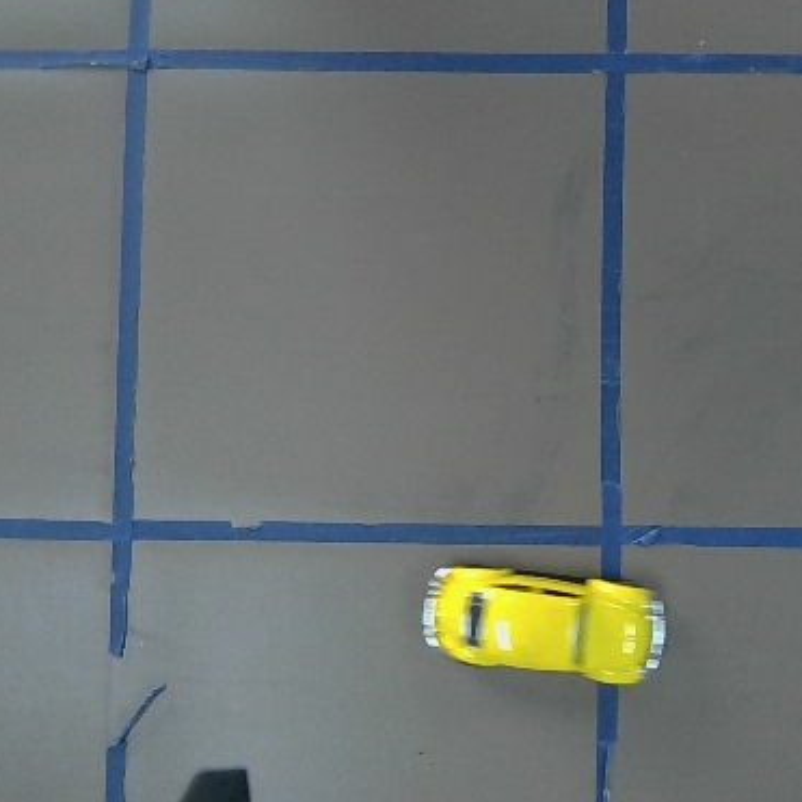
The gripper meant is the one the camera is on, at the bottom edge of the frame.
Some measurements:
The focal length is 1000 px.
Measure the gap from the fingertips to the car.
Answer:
The car is located 317 mm from the end effector's fingertips.
